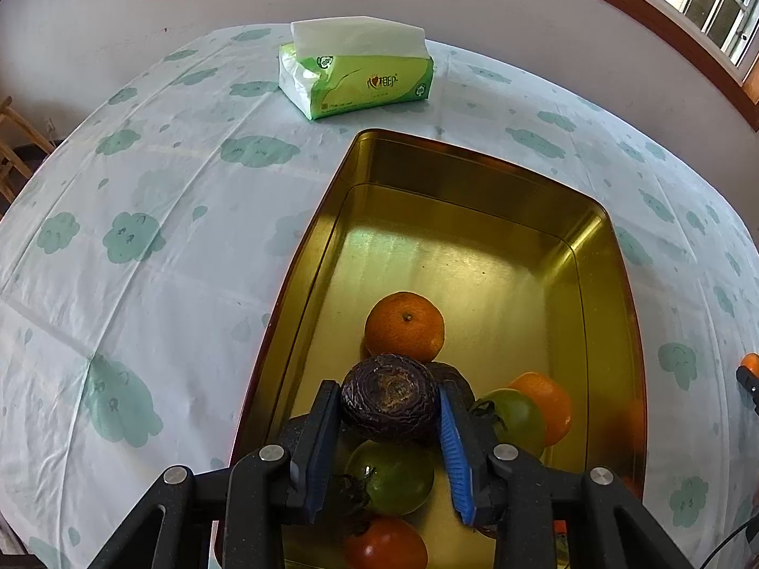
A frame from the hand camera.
Give your best guess for how wide the dark wrinkled passion fruit at 389,392 is. Report lengths in cm. -> 3.2 cm
From the orange at 404,325, how far is the dark wrinkled passion fruit at 389,392? Report lengths in cm. -> 4.6 cm
i need the depth for the green tissue pack
Report lengths in cm. -> 22.5 cm
